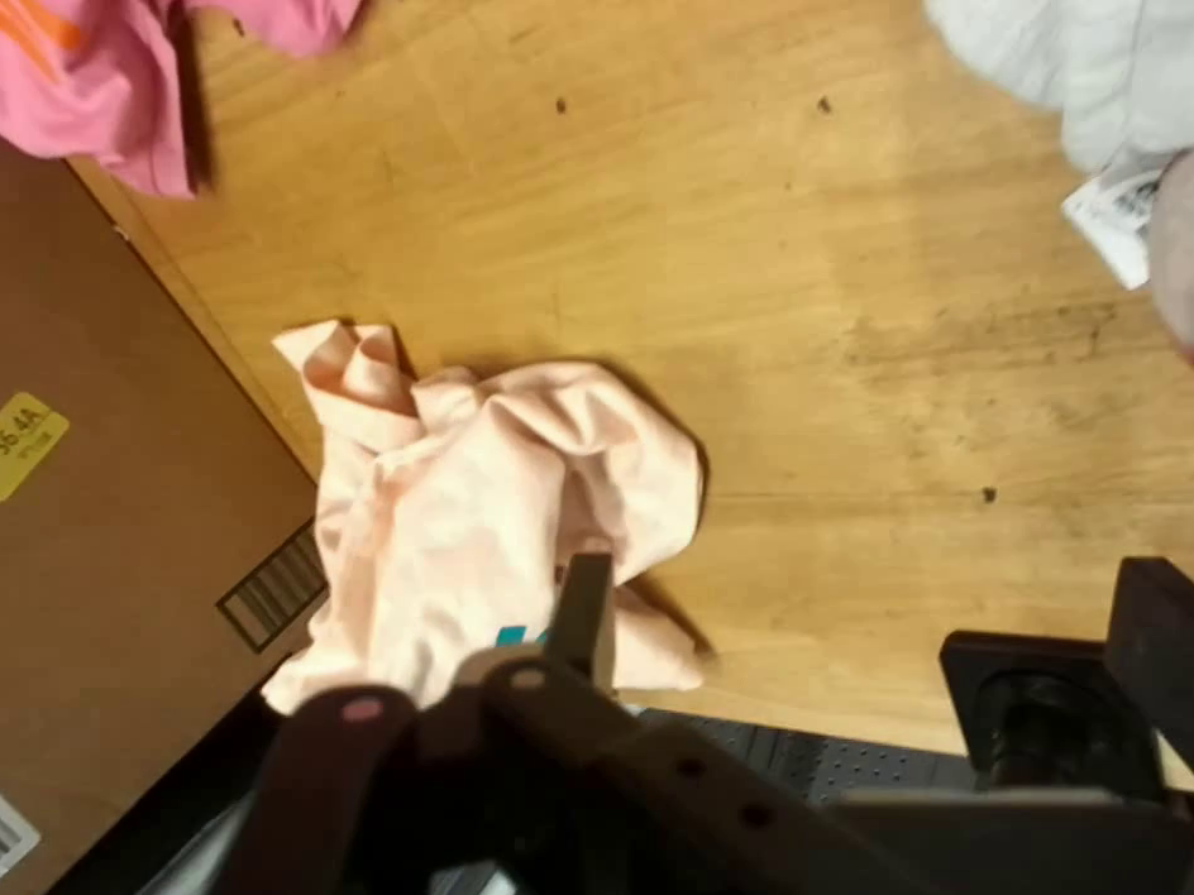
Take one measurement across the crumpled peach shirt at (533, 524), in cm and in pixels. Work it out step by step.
Actual span ≈ 18.2 cm
Endpoints: (316, 517), (697, 530)
Apparent span = √((697 − 316)² + (530 − 517)²) = 381 px
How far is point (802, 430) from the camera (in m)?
0.347
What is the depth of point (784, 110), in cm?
27.5
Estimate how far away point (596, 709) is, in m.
0.109
